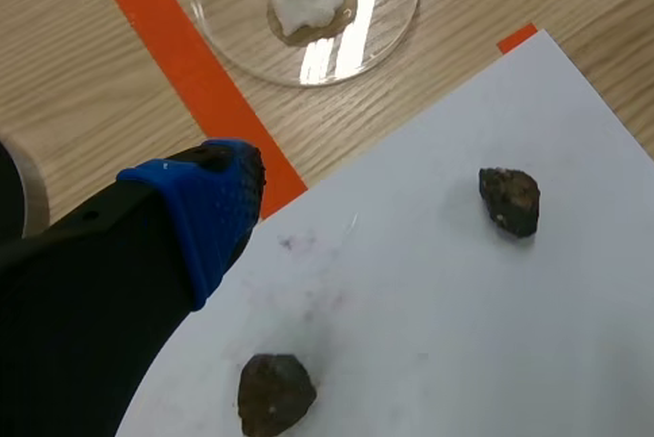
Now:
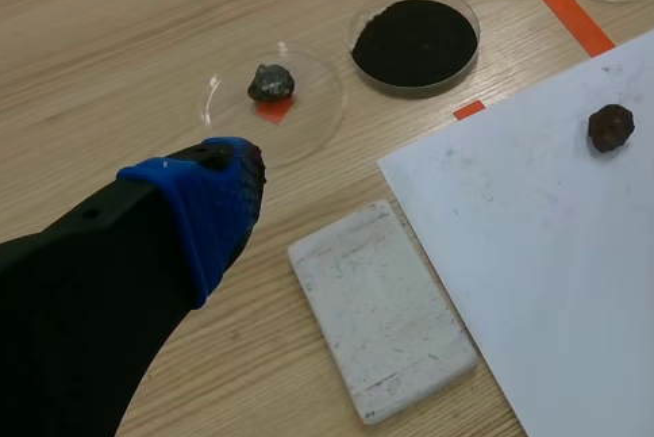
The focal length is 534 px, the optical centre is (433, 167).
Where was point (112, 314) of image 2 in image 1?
on the gripper
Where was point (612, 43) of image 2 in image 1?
[301, 183]
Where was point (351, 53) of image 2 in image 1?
out of view
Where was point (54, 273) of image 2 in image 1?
on the gripper
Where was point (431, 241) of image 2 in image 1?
out of view
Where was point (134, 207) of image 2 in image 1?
on the gripper
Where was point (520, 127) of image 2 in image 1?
hidden
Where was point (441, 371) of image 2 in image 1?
out of view
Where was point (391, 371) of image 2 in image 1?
out of view
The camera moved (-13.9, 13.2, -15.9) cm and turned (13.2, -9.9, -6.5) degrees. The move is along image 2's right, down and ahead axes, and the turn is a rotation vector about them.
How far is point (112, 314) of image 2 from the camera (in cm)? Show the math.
Match in image 1: it moves with the camera, so can't triangulate
Depth by eye ≈ 7.4 cm
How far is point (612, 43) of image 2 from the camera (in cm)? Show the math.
Match in image 1: (301, 183)
Lens distortion: small
Without the rotation = (301, 183) rotated by (-13.2, 9.9, 6.5) degrees = (385, 297)
Parallax in y = 297 - 43 = 254 px
Pixels from centre = 297 - 167 = 130 px
Depth = (focal length × move down - pixels from centre × move ahead) / parallax = (534 × 13.2 - 130 × (-15.9)) / 254 = (7048.8 - (-2067)) / 254 = 9115.8 / 254 = 35.9 cm
